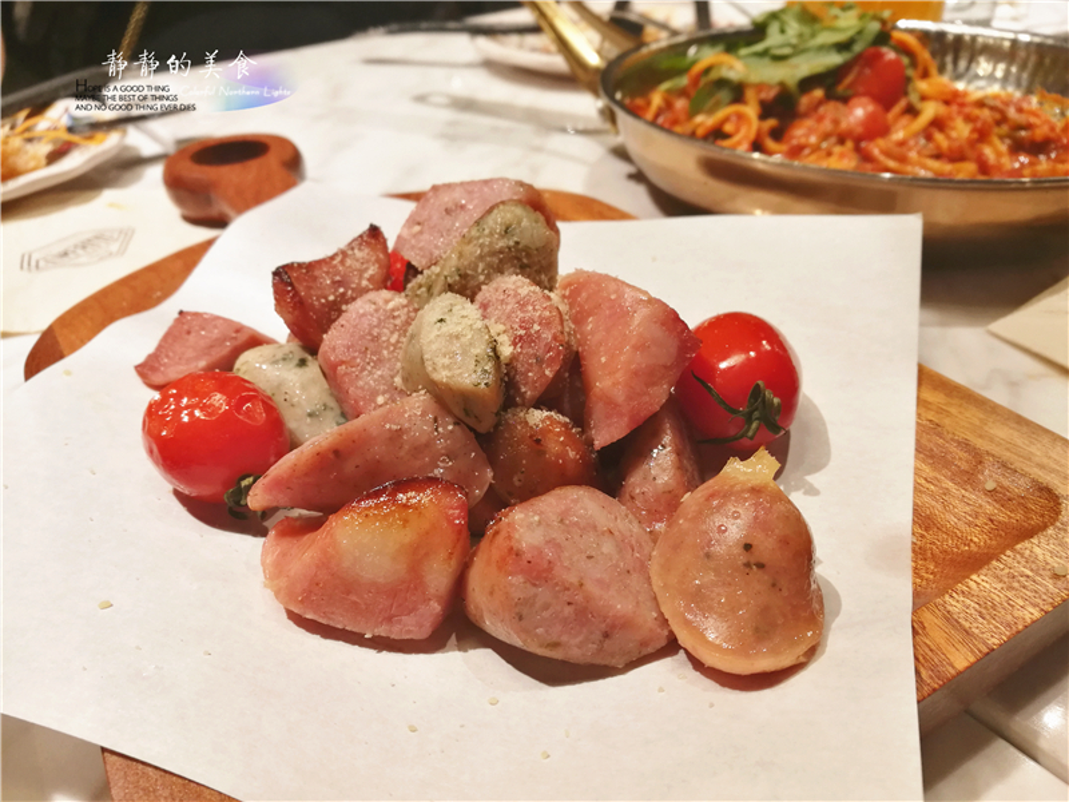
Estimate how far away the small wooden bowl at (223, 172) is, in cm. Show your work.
Endpoints: (173, 201), (289, 140)
Actual span ~ 6.0 cm
Span in pixels = sqrt((289 - 173)**2 + (201 - 140)**2) = 131 px
Focal length ~ 830 px
Distance = focal length * actual span / span in pixels = 830 * 6.0 / 131 = 38.0 cm
